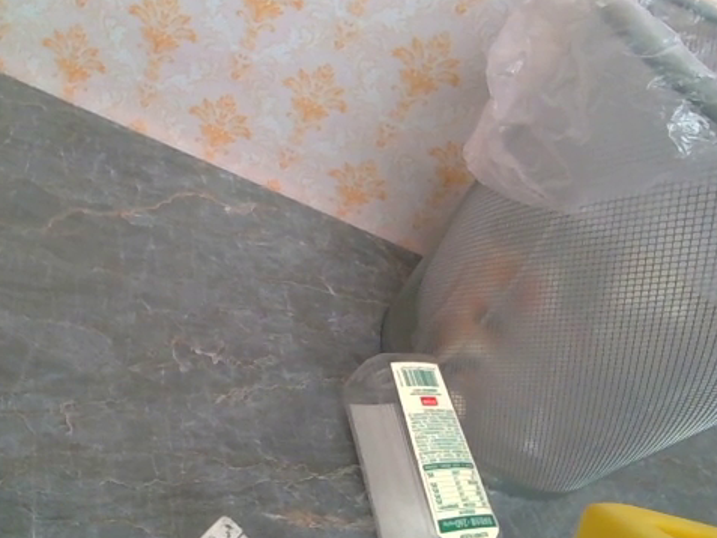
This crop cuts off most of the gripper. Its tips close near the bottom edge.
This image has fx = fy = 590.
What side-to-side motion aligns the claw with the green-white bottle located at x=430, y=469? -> 9 centimetres to the right
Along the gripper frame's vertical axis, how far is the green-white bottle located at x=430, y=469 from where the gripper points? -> 16 centimetres down
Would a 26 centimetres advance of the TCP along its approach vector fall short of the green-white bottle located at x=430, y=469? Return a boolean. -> False
